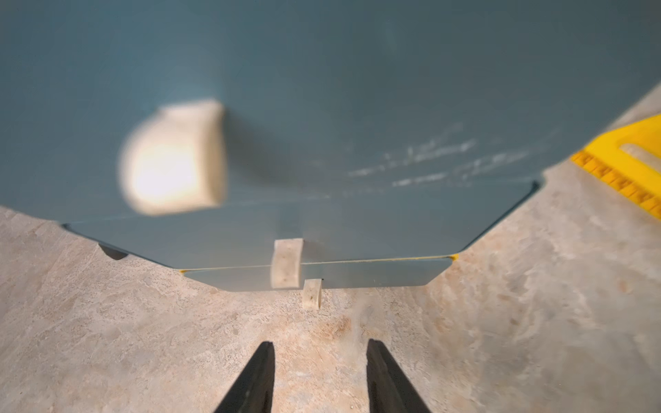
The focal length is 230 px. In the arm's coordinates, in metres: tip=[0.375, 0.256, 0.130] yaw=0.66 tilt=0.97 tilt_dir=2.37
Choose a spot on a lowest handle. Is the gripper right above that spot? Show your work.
Lowest handle: pixel (312, 293)
Spot straight below the gripper: (349, 350)
Error right in the picture ≈ -0.022 m
Error up in the picture ≈ 0.035 m
Picture right, in the arm's axes = (cos(yaw), sin(yaw)) = (cos(0.66), sin(0.66)) = (0.790, 0.613)
Picture up, in the arm's axes = (-sin(yaw), cos(yaw)) = (-0.613, 0.790)
Move = error right × picture right + error up × picture up = -0.022 × (0.790, 0.613) + 0.035 × (-0.613, 0.790) = (-0.039, 0.014) m
Goal = tip + move = (0.375, 0.256) + (-0.039, 0.014) = (0.336, 0.270) m
Length of the move = √((-0.039)² + 0.014²) = 0.041 m
Lined up (within 0.02 m)? 0.041 ≥ 0.02, so no
